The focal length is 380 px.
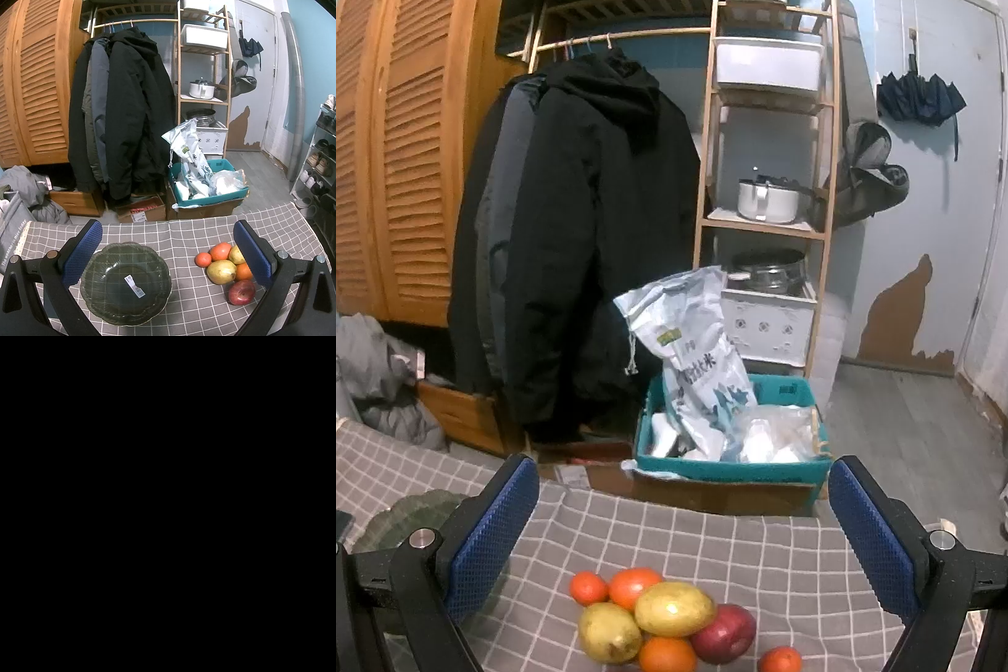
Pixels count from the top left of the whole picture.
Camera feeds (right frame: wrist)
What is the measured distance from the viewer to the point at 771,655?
27.9 cm

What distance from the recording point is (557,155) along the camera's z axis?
62.7 centimetres

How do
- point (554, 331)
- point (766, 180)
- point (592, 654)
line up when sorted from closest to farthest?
point (592, 654)
point (554, 331)
point (766, 180)

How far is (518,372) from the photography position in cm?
70.2

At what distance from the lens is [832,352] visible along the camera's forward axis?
118.1 centimetres

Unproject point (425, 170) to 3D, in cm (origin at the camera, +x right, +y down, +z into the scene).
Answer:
(-58.8, -40.2, 70.8)

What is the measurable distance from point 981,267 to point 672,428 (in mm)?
1655

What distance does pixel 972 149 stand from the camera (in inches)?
44.63

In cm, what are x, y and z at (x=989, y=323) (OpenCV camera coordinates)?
(147.8, -8.3, 132.1)

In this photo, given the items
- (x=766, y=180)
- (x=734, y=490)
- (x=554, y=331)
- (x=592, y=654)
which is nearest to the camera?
(x=592, y=654)

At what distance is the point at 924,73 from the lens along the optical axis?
1.041 meters

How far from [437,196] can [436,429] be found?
0.696 m

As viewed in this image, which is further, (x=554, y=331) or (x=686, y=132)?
(x=686, y=132)

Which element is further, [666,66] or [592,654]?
[666,66]

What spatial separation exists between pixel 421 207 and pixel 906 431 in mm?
1708

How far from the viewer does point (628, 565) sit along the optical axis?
16.30 inches

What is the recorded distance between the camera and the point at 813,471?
0.606 m

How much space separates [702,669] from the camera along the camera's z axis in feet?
0.957

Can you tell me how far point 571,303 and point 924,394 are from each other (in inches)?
60.79

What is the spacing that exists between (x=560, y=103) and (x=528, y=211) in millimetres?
224

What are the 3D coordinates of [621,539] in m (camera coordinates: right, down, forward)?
(-0.070, 0.265, 0.448)

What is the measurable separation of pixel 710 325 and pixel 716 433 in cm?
21.0

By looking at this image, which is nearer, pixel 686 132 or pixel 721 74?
pixel 721 74
